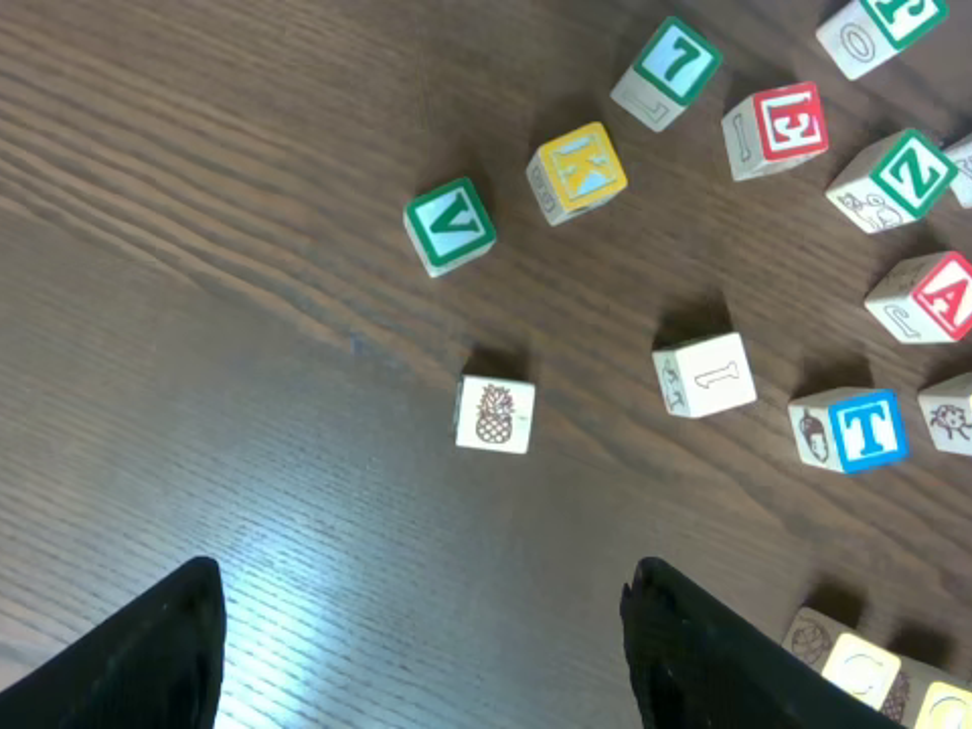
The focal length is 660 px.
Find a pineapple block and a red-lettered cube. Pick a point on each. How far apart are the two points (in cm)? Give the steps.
Pineapple block: pixel (493, 408), depth ~ 27.5 cm
Red-lettered cube: pixel (772, 128), depth ~ 27.9 cm
Gap across the image ~ 16.9 cm
Depth gap = 27.9 - 27.5 = 0.4 cm
Straight-line distance = sqrt(gap across the image**2 + depth gap**2) = sqrt(16.9**2 + 0.4**2) = 16.9 cm
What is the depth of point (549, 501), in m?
0.307
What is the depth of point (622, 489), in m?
0.308
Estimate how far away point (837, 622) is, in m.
0.290
